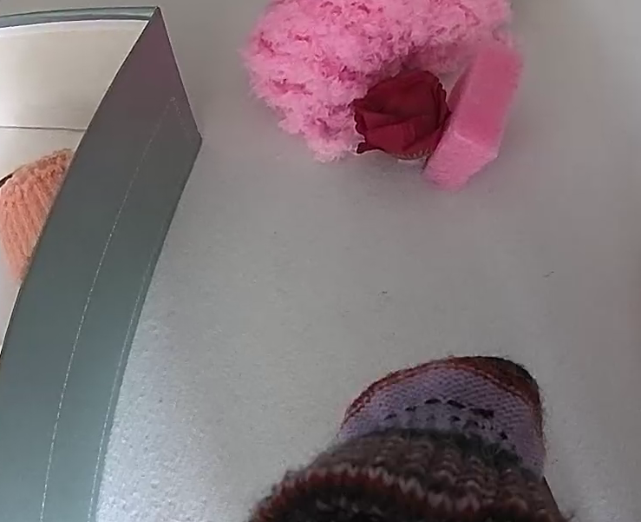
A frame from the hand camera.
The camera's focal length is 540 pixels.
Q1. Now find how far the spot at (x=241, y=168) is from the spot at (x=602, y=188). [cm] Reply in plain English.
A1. 19.3 cm

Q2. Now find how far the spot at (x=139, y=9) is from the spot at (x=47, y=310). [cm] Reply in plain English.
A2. 12.4 cm

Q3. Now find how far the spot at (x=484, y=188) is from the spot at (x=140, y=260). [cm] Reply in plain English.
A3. 17.2 cm

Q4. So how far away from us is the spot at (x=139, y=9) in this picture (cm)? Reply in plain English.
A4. Its depth is about 19.8 cm.

